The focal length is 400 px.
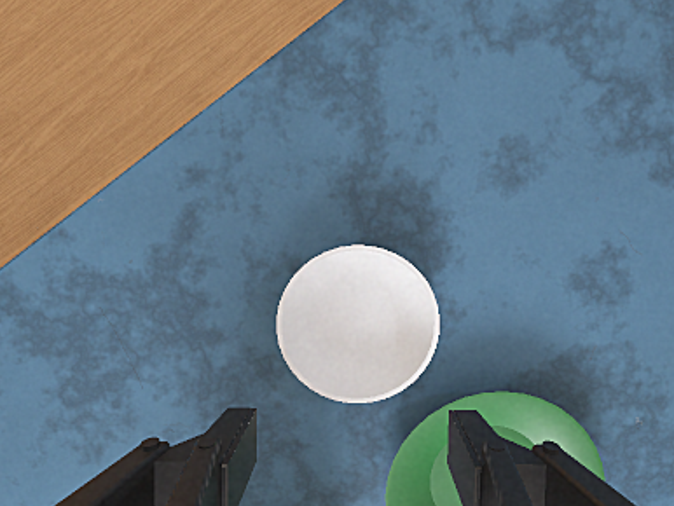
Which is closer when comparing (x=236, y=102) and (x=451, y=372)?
(x=236, y=102)

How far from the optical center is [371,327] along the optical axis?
0.26m

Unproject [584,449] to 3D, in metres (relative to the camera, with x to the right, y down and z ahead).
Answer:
(0.157, 0.124, 0.253)

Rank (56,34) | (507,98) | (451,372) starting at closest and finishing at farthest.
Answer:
1. (507,98)
2. (451,372)
3. (56,34)

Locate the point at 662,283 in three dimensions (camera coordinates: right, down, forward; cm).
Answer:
(21.2, 2.0, 25.1)

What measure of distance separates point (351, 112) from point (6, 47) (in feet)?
3.54

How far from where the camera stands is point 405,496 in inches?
10.48

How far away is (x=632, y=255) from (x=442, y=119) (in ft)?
0.50

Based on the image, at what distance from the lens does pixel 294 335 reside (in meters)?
0.25

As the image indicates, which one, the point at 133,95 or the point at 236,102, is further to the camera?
the point at 133,95

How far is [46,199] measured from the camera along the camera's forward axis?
3.212 ft

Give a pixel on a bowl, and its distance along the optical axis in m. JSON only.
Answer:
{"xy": [358, 323], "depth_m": 0.259}

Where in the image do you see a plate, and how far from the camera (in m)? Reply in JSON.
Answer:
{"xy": [430, 487], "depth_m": 0.275}

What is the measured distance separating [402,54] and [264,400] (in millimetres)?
236

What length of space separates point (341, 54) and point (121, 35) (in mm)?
908

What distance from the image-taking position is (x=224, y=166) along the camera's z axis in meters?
0.25

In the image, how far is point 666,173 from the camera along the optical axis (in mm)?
240

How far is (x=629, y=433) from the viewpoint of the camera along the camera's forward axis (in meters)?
0.27

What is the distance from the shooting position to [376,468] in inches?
10.98
